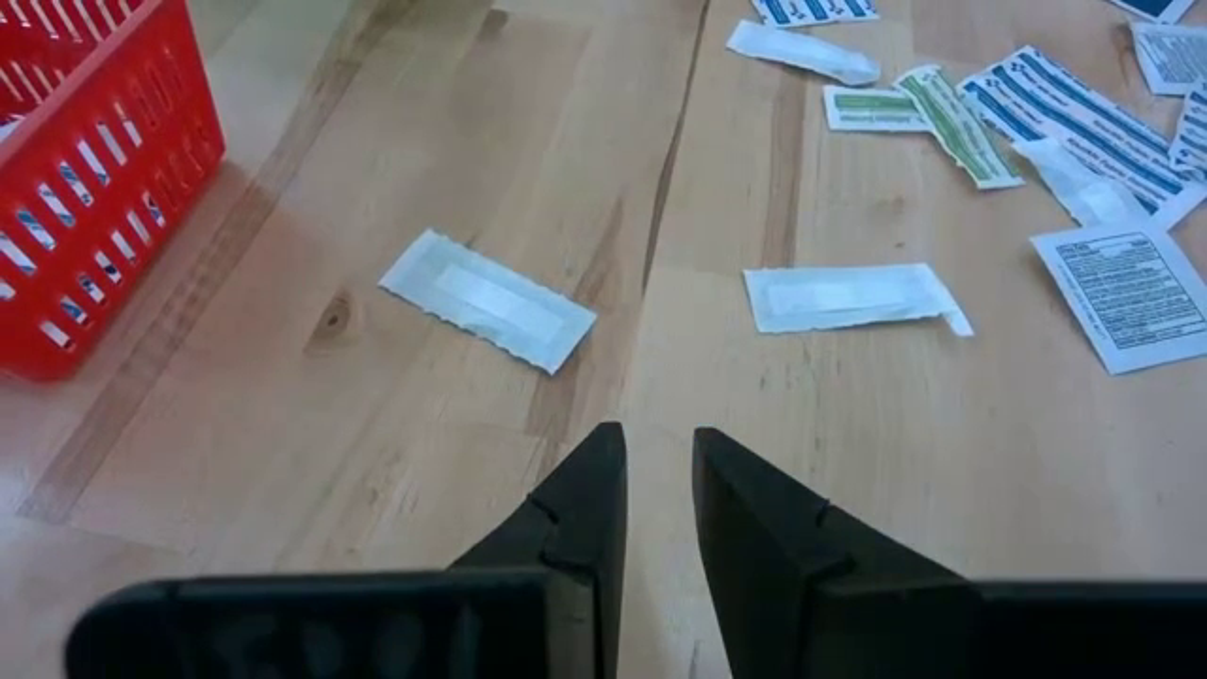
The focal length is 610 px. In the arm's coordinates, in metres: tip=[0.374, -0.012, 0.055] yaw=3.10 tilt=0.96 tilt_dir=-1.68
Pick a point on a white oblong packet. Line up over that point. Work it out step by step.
White oblong packet: at (442, 276)
Going straight down, the gripper lands at: (635, 530)
Offset right in the picture ≈ -0.056 m
Offset up in the picture ≈ 0.072 m
Picture right, in the arm's axes = (cos(yaw), sin(yaw)) = (cos(3.10), sin(3.10)) = (-0.999, 0.042)
Picture up, in the arm's axes = (-sin(yaw), cos(yaw)) = (-0.042, -0.999)
Move = offset right · picture right + offset up · picture up = -0.056 · (-0.999, 0.042) + 0.072 · (-0.042, -0.999) = (0.053, -0.074) m
Target = tip + move = (0.374, -0.012) + (0.053, -0.074) = (0.427, -0.086) m
Distance to move = √(0.053² + (-0.074)²) = 0.091 m
Lined up to begin with (within 0.02 m)? 0.091 ≥ 0.02, so no
